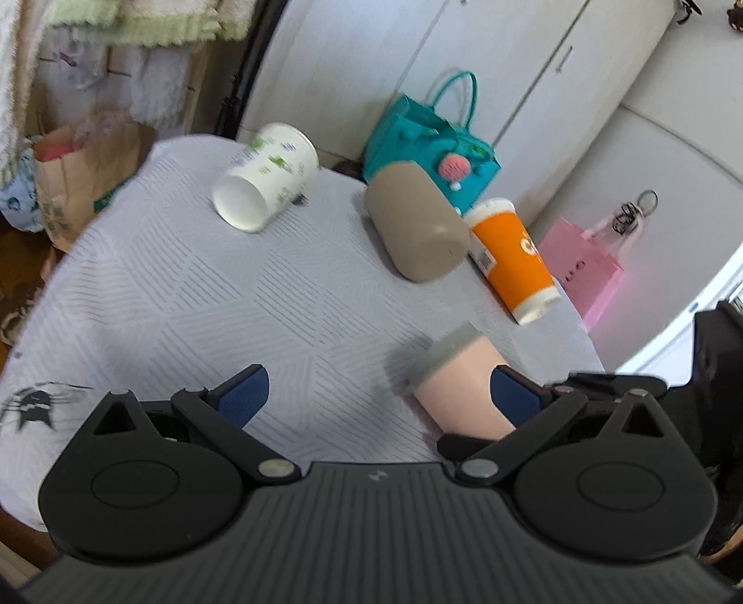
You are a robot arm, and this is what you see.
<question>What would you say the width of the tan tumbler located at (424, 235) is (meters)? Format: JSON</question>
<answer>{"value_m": 0.072}</answer>
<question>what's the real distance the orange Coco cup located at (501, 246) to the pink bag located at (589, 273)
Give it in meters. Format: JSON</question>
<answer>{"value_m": 0.652}</answer>
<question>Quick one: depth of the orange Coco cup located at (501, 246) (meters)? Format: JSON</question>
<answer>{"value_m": 0.364}</answer>
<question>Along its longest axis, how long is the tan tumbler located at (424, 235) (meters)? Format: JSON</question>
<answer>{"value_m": 0.119}</answer>
